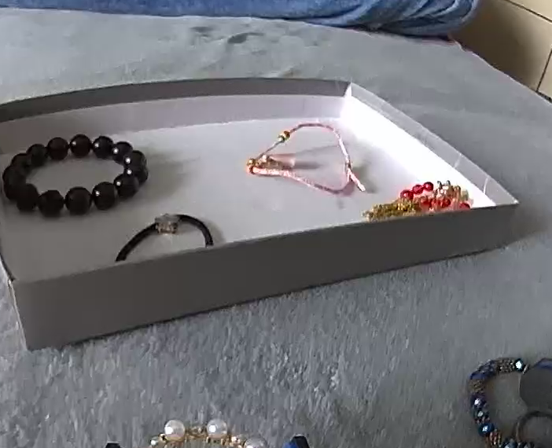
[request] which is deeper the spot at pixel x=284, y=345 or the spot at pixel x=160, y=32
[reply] the spot at pixel x=160, y=32
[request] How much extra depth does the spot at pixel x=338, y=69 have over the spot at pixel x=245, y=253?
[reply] Just about 0.416 m.
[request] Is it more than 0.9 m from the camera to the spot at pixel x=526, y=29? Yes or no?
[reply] Yes.
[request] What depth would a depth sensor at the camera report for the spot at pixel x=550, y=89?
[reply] Close to 1.410 m.
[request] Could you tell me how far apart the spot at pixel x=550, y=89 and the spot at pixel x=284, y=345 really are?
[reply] Approximately 1.618 m.
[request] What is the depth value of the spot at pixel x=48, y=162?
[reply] It's 0.283 m away.
